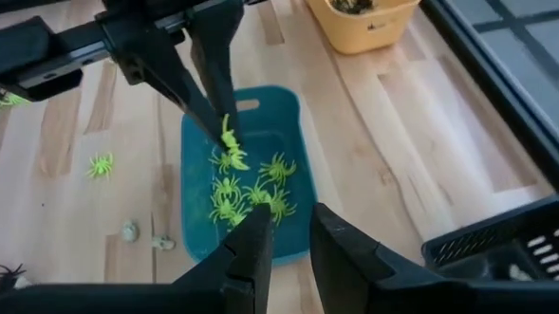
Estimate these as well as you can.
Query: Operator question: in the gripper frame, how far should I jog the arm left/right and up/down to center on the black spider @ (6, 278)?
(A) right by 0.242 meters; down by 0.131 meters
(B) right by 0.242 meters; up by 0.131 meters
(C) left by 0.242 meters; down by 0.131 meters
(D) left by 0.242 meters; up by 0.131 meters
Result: C
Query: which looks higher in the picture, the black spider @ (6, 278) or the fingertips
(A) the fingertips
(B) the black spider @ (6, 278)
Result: A
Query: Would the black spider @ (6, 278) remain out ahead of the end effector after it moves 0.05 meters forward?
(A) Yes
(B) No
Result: A
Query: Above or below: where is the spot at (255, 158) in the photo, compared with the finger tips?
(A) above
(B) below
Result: A
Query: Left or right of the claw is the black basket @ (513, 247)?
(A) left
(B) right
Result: B
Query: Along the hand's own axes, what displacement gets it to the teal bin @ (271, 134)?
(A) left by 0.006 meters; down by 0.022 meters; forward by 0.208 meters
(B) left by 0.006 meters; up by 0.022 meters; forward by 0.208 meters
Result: A
